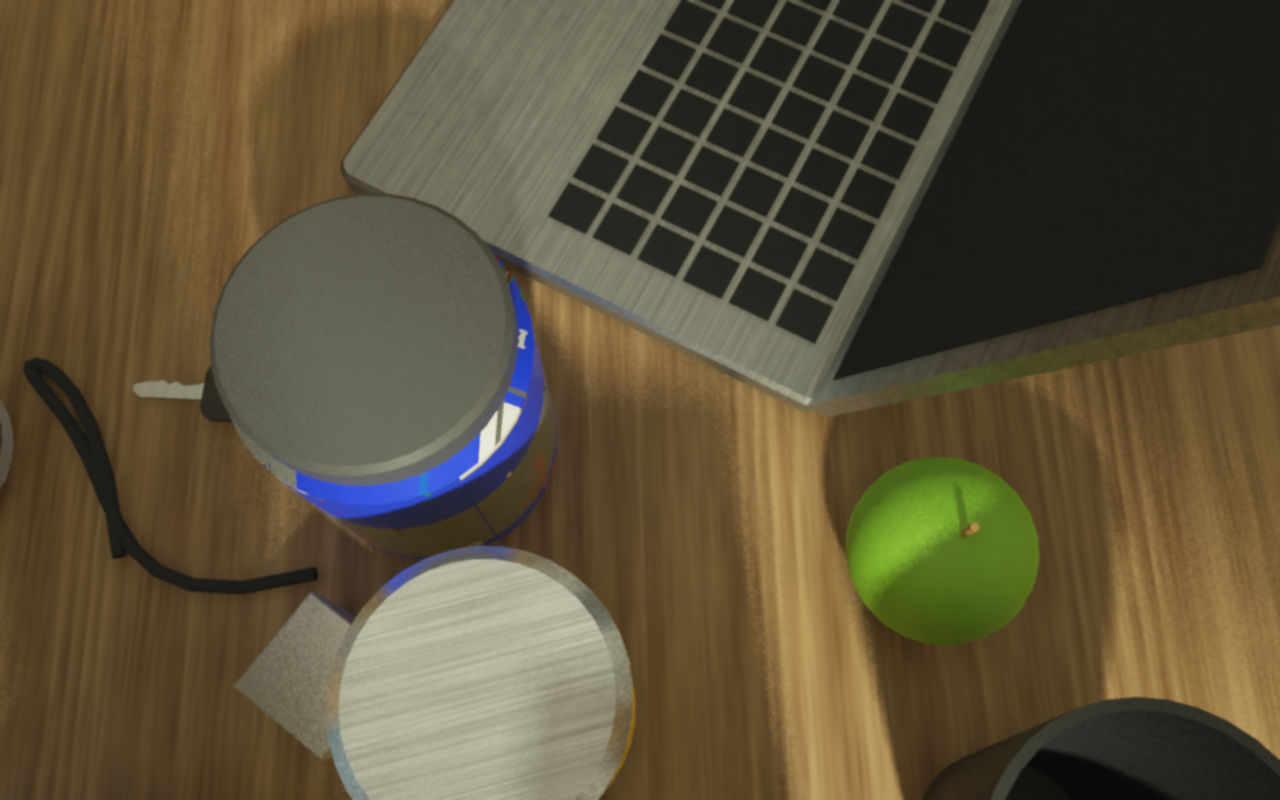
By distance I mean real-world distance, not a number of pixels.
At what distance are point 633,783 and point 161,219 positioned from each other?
27.8cm

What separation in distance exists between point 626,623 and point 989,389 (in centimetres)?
15.9

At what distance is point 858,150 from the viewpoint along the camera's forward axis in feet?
1.345

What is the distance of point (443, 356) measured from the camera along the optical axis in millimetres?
274

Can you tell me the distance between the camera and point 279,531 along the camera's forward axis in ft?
1.234

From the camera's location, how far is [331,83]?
43.4cm

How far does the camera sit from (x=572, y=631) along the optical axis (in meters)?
0.257

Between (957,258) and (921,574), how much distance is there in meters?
0.101

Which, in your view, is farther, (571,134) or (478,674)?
(571,134)

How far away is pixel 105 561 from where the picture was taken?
37.3cm

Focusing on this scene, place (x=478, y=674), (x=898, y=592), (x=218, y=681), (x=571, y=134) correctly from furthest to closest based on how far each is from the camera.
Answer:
1. (x=571, y=134)
2. (x=218, y=681)
3. (x=898, y=592)
4. (x=478, y=674)

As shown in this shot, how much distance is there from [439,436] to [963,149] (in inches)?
9.02

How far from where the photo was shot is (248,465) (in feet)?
1.259

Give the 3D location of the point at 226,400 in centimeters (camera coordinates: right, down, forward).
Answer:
(-10.6, 0.0, 27.1)

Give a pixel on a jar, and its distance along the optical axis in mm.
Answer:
(388,373), 272 mm

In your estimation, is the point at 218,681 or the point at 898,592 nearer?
the point at 898,592

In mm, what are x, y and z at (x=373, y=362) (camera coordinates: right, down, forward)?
(-69, -10, 273)

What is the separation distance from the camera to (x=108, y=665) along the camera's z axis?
1.187 ft
